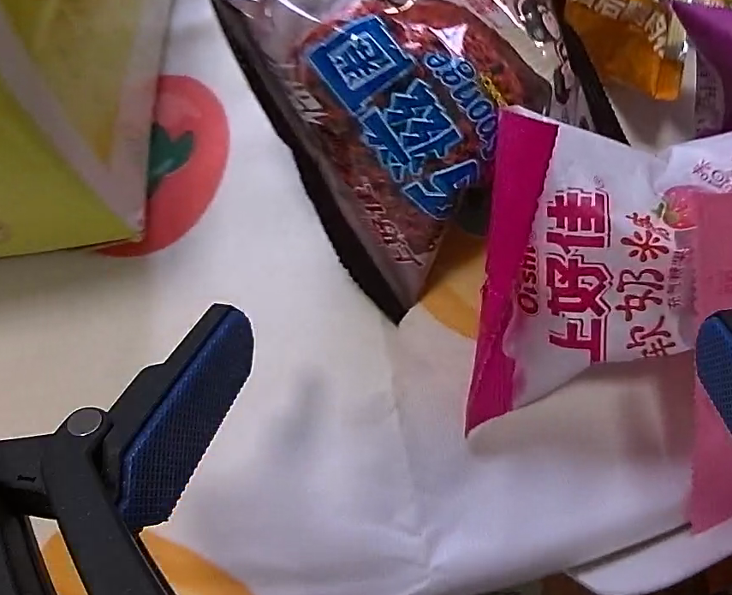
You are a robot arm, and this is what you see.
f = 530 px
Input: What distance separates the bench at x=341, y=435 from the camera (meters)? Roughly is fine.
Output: About 0.16 meters
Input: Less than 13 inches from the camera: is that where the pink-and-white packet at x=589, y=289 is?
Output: Yes
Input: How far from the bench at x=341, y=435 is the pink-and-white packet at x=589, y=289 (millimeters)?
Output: About 87 millimeters
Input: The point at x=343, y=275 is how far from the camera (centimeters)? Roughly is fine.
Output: About 18 centimeters
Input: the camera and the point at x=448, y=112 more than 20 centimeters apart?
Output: No
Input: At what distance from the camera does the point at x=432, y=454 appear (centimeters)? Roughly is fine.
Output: About 16 centimeters
